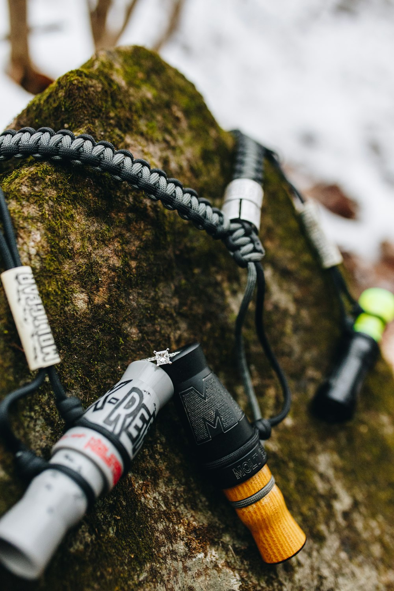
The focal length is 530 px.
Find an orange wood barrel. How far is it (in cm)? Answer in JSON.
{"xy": [267, 517], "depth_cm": 30.0}
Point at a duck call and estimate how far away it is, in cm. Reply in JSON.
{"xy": [232, 455], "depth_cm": 29.8}
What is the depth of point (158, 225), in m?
0.35
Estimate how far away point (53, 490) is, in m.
0.24
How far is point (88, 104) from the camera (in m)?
0.34
